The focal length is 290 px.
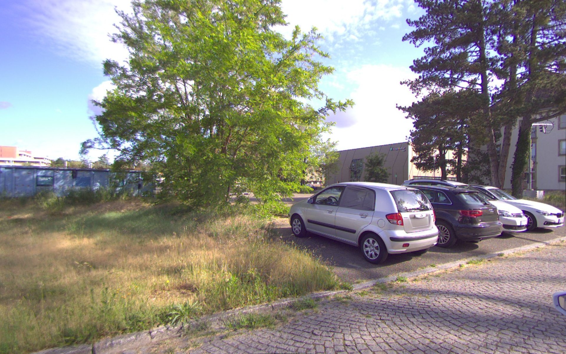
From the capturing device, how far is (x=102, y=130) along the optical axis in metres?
9.46

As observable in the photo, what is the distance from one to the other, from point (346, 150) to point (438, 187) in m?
70.3

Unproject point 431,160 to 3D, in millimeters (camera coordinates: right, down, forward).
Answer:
(23728, -2896, 47108)

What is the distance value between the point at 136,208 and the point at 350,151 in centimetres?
6901

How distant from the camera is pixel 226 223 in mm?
7912

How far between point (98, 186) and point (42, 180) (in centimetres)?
348

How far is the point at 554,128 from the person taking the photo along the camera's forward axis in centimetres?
4069

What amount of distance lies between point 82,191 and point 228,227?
8907 millimetres

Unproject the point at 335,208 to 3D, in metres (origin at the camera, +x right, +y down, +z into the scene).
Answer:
(1.10, 0.62, 6.34)

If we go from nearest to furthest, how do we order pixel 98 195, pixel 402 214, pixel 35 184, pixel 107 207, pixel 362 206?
pixel 402 214
pixel 362 206
pixel 107 207
pixel 98 195
pixel 35 184

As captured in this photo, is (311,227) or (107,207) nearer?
(311,227)

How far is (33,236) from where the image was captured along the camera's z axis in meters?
6.64

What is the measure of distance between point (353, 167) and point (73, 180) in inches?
2584

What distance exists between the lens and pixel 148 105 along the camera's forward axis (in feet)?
31.9

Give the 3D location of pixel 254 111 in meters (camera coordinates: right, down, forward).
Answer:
(-0.84, -1.78, 7.92)

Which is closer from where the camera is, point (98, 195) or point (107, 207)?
point (107, 207)

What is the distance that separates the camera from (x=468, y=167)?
4215 cm

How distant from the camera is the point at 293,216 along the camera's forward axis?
766 cm

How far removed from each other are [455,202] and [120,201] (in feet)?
40.6

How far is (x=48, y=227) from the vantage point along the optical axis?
300 inches

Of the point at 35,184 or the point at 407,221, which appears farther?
the point at 35,184

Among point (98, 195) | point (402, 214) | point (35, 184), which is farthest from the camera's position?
point (35, 184)

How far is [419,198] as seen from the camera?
6120mm
